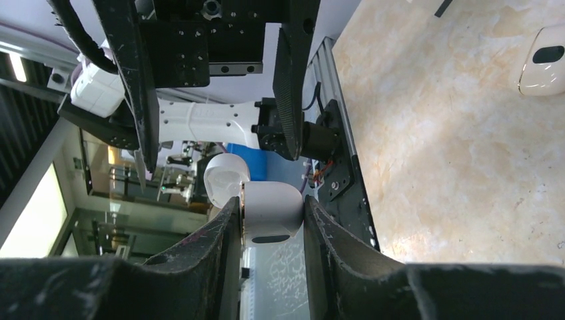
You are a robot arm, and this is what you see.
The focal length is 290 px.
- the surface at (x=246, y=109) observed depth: 46.1 centimetres
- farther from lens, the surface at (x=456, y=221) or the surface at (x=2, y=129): the surface at (x=2, y=129)
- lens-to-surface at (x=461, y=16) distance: 32.5 centimetres
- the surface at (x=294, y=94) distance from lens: 17.6 centimetres
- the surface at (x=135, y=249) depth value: 458.3 centimetres
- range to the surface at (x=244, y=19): 18.7 centimetres
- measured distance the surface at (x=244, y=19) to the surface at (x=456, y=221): 26.2 centimetres
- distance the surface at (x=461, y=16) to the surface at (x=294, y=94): 27.7 centimetres
